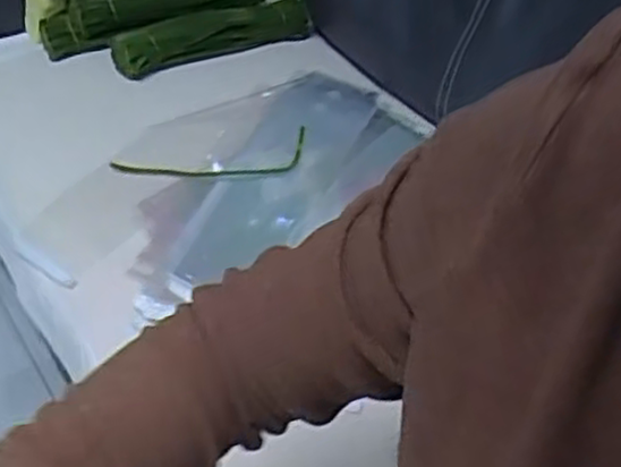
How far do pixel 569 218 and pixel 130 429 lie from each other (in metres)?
0.230

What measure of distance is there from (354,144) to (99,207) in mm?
340

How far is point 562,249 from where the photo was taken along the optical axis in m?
0.273

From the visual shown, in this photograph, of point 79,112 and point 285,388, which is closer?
point 285,388

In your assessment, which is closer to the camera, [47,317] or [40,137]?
[47,317]

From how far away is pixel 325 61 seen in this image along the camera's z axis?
4.353ft

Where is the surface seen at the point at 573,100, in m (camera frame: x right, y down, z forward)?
(0.088, -0.044, 0.275)

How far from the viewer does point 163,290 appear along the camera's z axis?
2.885 ft

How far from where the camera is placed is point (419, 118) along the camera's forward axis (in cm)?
116.2

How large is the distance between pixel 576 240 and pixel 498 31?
0.765m

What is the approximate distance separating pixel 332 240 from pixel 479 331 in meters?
0.108

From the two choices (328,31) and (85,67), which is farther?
(328,31)

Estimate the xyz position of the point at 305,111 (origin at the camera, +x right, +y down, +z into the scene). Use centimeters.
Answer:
(-0.7, -16.6, 111.5)

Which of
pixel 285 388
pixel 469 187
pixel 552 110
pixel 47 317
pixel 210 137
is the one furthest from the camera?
pixel 210 137

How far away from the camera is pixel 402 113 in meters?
1.183

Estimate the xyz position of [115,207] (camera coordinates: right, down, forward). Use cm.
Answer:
(-24.2, -3.2, 101.1)

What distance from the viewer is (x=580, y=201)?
27.0cm

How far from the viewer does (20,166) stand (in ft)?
3.773

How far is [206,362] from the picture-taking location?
418mm

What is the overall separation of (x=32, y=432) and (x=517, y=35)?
0.769 meters

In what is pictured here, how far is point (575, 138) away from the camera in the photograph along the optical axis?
27.3 cm

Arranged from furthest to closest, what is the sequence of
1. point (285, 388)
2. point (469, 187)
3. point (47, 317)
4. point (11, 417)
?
point (11, 417)
point (47, 317)
point (285, 388)
point (469, 187)

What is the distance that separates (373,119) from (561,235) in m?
0.896
